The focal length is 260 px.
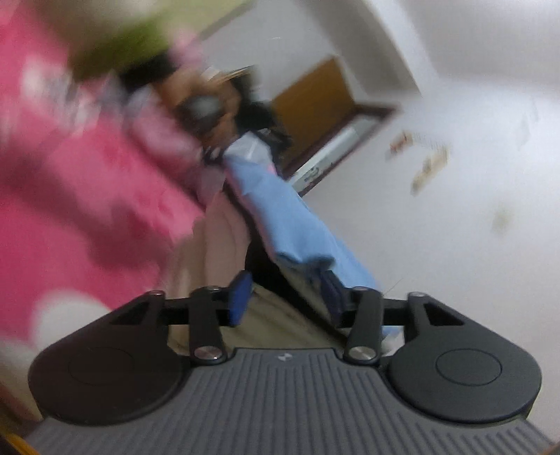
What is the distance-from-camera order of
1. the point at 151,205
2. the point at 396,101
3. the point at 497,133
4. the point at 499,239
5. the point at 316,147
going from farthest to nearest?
the point at 316,147 → the point at 396,101 → the point at 497,133 → the point at 499,239 → the point at 151,205

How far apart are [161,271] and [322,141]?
299.8cm

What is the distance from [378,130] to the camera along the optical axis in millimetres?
2197

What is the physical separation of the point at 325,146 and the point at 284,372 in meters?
3.210

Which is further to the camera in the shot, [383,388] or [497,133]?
[497,133]

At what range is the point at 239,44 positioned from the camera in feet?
7.584

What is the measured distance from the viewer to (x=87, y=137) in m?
0.369

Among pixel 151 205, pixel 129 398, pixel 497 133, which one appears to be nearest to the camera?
pixel 129 398

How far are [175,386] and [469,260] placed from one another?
132.8cm

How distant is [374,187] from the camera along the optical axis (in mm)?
1778

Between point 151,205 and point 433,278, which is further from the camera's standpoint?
point 433,278

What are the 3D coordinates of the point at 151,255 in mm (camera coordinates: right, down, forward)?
(-186, 55, 330)

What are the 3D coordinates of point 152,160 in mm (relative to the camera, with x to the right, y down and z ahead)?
(-341, -146, 607)

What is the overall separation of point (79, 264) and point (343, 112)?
3.164 meters

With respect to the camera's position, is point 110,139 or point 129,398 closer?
point 129,398

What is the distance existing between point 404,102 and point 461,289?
1.959 meters

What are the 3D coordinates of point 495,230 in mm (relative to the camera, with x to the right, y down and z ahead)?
(1041, 67, 975)

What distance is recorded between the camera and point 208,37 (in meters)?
2.171

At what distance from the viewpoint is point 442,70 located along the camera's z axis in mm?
1999

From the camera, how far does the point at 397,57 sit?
2049 millimetres

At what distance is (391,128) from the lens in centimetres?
209.2

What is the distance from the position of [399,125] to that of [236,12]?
6.302 feet

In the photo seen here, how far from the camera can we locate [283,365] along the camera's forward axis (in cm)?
5.3
